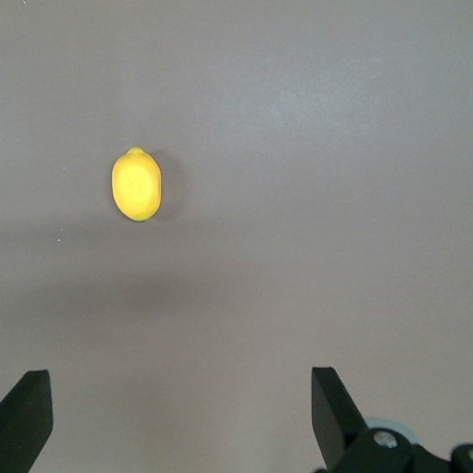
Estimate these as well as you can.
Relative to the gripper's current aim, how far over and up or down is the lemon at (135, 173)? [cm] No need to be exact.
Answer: left by 8 centimetres, up by 7 centimetres
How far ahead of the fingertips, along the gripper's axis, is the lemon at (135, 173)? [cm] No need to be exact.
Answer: ~37 centimetres
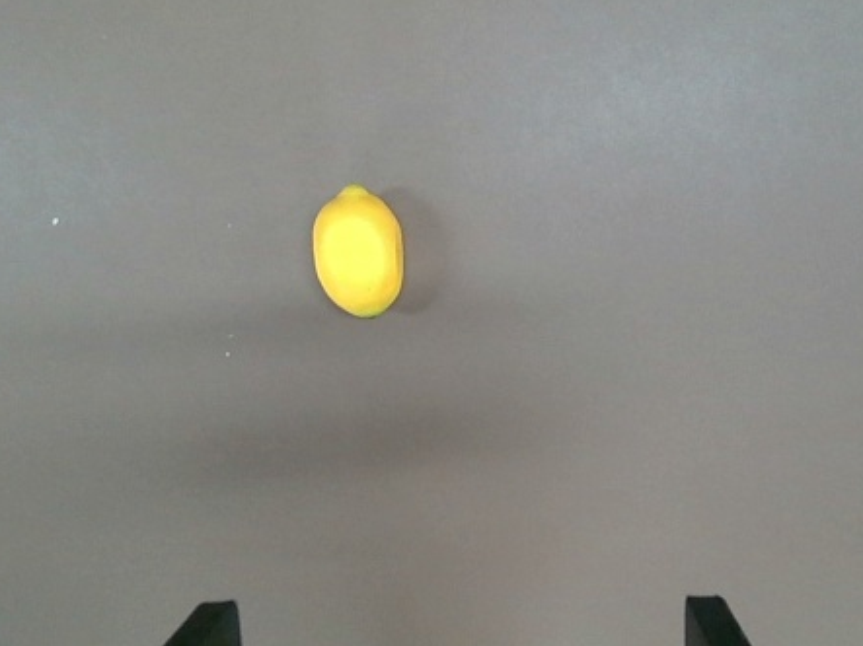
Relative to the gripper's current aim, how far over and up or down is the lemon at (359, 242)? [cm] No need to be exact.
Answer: left by 9 centimetres, up by 8 centimetres
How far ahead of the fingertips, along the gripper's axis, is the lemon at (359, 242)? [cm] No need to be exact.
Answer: ~35 centimetres
